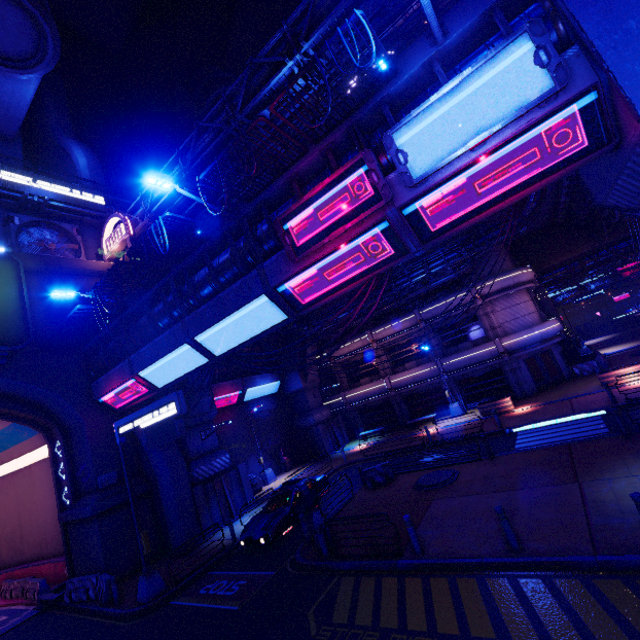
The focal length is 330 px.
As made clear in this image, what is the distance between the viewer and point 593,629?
19.6 feet

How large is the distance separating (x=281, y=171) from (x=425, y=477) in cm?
1452

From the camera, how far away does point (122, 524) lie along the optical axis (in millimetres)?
17900

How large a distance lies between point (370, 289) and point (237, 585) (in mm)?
11992

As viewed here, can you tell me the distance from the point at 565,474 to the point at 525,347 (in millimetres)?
15462

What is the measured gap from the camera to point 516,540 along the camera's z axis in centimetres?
840

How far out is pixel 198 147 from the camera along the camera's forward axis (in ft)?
68.9

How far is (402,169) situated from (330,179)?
2106 mm

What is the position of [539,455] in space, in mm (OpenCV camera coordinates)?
(9136, 5617, 13626)

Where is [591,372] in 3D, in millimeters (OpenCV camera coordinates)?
(20281, 3952, 24433)

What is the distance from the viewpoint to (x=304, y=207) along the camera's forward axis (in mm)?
10147

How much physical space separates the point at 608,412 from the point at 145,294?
75.9 feet

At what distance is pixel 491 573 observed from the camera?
826 cm

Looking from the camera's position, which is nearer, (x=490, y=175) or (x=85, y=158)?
(x=490, y=175)

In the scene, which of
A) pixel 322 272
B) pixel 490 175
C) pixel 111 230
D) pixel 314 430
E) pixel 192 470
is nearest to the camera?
pixel 490 175

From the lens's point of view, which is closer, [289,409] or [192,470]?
[192,470]

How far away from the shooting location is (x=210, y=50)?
5003 cm

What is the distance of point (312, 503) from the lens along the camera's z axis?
16707mm

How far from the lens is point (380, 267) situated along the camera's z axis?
10.4 metres

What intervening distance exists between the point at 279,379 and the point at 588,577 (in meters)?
26.9

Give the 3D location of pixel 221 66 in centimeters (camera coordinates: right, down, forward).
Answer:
(-1551, -4015, 5199)

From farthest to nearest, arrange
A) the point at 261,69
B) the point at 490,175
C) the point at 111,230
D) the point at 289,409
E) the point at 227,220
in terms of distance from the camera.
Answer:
1. the point at 289,409
2. the point at 111,230
3. the point at 261,69
4. the point at 227,220
5. the point at 490,175
